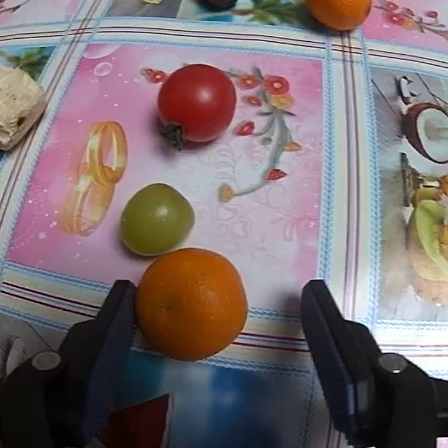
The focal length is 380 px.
Query: Compared with the spot now at the image centre, does the pale sugarcane chunk at (4, 104) slip out of the picture earlier or later when the camera turns right?
Result: earlier
Query: Suppose the image were accidentally flipped horizontally. Would the red tomato at (196, 101) then show up to the left or right of the pale sugarcane chunk at (4, 104)?
Result: left
